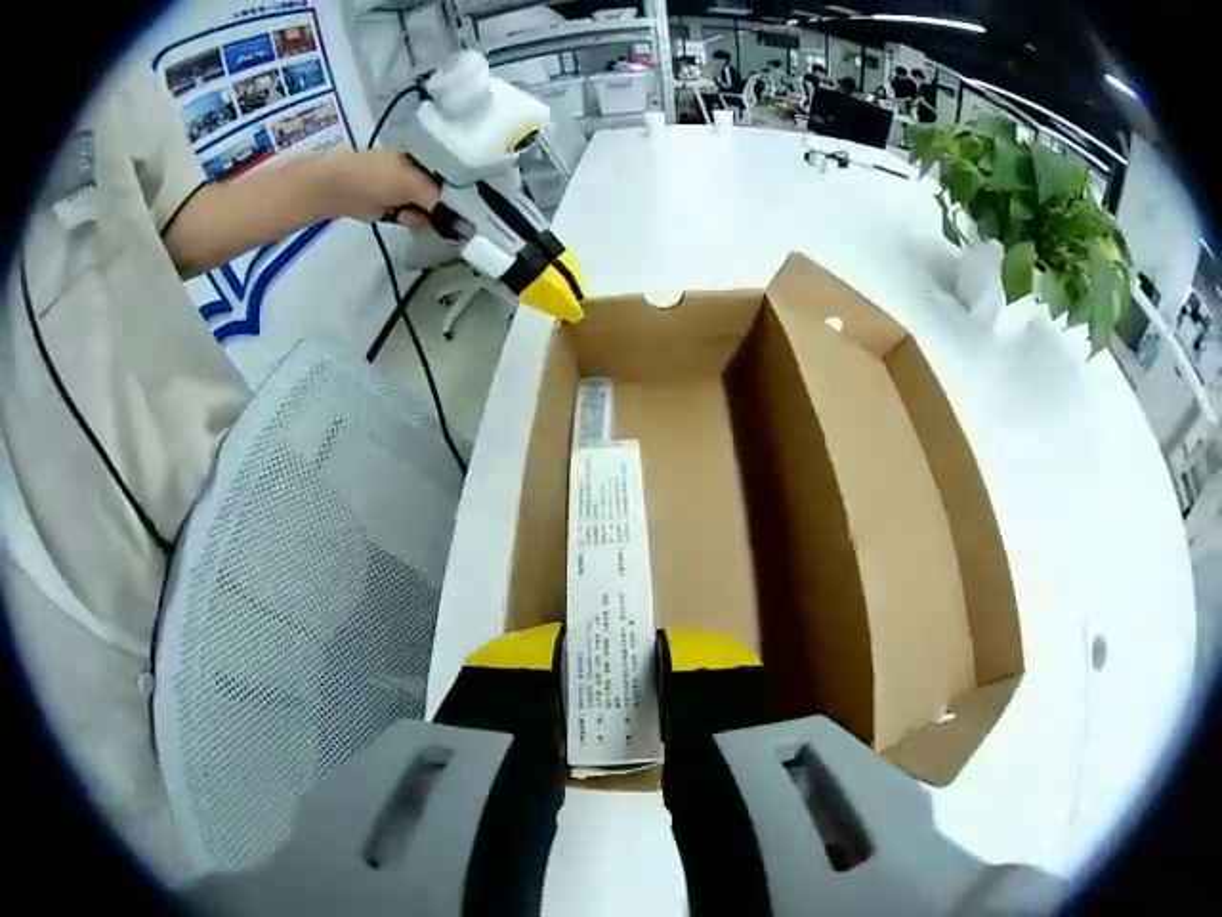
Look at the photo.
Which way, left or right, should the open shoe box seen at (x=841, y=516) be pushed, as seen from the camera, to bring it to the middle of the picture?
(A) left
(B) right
(A)
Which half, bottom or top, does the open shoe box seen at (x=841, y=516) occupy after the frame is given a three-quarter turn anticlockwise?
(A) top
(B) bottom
(B)
